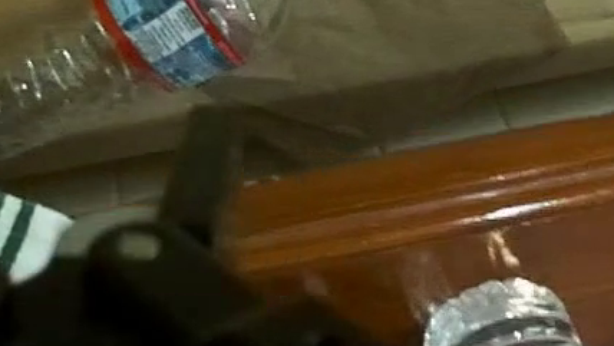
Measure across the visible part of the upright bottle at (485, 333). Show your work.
Real span ≈ 6.4 cm
Endpoints: (423, 342), (571, 321)
Span in the image = √((571 − 423)² + (342 − 321)²) = 149 px
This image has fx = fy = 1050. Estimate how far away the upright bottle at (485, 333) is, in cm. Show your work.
Distance = focal length × real span / span in the image = 1050 × 6.4 / 149 = 45.1 cm
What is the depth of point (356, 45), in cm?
55.5
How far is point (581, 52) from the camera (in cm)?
61.4
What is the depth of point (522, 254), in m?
0.447
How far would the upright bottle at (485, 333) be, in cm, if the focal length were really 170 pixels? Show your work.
Distance = focal length × real span / span in the image = 170 × 6.4 / 149 = 7.3 cm
